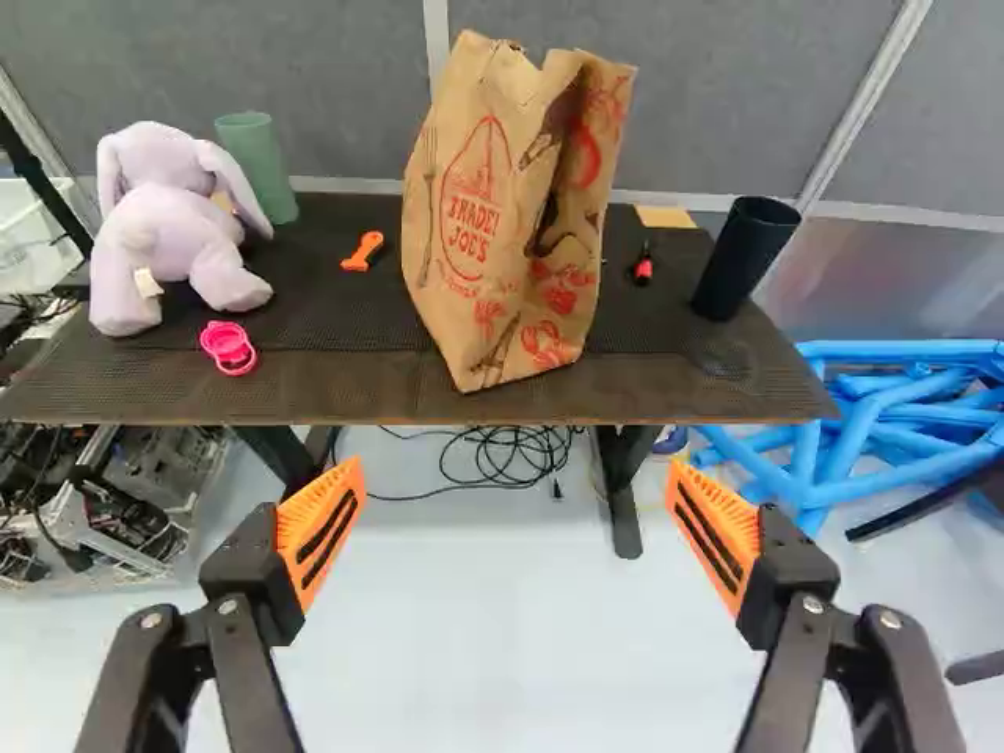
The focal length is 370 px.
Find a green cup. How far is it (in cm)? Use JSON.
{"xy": [245, 134], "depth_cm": 59.8}
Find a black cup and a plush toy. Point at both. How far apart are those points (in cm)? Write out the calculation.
Black cup: at (761, 223), depth ≈ 47.9 cm
Plush toy: at (165, 234), depth ≈ 46.9 cm
Gap in the image plane ≈ 76.8 cm
Depth gap = 47.9 - 46.9 = 1.0 cm
Total distance = sqrt(gap in the image plane^2 + depth gap^2) = sqrt(76.8^2 + 1.0^2) = 76.8 cm
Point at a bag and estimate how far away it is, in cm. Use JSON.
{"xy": [542, 132], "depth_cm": 28.7}
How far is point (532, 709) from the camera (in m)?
0.778
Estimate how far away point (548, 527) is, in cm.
102.9
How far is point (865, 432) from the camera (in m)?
1.111
